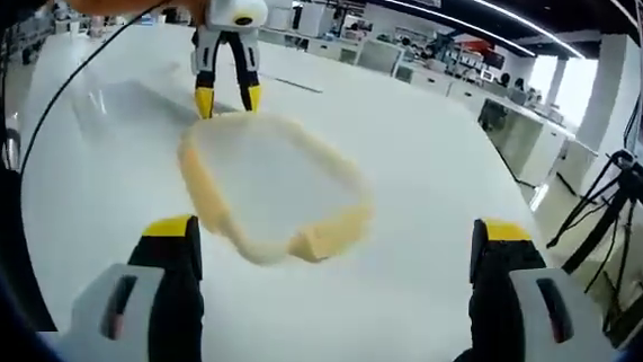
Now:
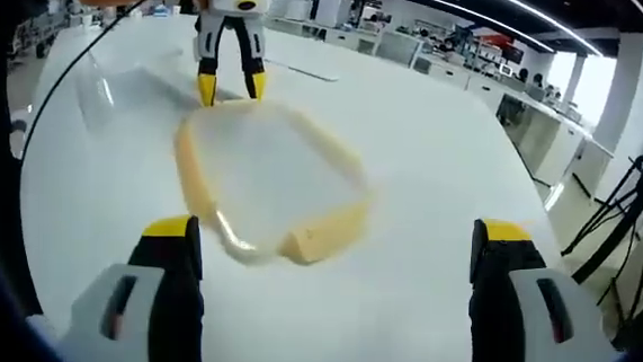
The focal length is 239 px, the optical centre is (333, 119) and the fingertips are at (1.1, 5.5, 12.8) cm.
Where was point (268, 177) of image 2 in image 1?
[272, 185]
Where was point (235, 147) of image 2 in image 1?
[236, 157]
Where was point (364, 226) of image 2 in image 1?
[364, 229]
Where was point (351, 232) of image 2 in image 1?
[354, 234]
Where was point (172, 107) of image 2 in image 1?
[170, 120]
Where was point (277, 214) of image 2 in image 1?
[284, 218]
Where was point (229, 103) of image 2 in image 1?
[226, 115]
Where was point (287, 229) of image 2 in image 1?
[297, 229]
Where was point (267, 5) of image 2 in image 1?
[263, 20]
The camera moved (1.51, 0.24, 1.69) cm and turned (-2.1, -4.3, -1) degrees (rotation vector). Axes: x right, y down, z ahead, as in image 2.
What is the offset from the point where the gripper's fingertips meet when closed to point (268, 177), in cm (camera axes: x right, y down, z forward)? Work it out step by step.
Same point in image 1: (272, 185)
Lens distortion: small
Corrected for the turn = (272, 185) rotated by (2.1, 4.3, 1) degrees = (290, 174)
Disparity in x = 290 - 268 = 22 px
Pixels from centre = 290 - 333 = -43 px
Depth = (focal length * move right - pixels from centre * move ahead) / disparity = (239 * 1.51 - (-43) * 1.69) / 22 = (360.89 - (-72.67)) / 22 = 433.56 / 22 = 19.7 cm
Right of the camera: about -5.7 cm
Down from the camera: about 5.1 cm
Offset = (right, down, depth) - fingertips = (-5.7, 5.1, 19.7) - (1.1, 5.5, 12.8) = (-6.8, -0.4, 6.9) cm
Between the fingers? no
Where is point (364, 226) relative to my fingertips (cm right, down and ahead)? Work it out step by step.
Same point in image 1: (364, 229)
Lens distortion: small
Corrected for the turn = (364, 229) rotated by (2.1, 4.3, 1) degrees = (380, 220)
Disparity in x = 380 - 364 = 16 px
Pixels from centre = 380 - 333 = 47 px
Depth = (focal length * move right - pixels from centre * move ahead) / disparity = (239 * 1.51 - 47 * 1.69) / 16 = (360.89 - 79.43) / 16 = 281.46 / 16 = 17.6 cm
Right of the camera: about 2.4 cm
Down from the camera: about 8.5 cm
Offset = (right, down, depth) - fingertips = (2.4, 8.5, 17.6) - (1.1, 5.5, 12.8) = (1.3, 3.0, 4.8) cm
Between the fingers? no
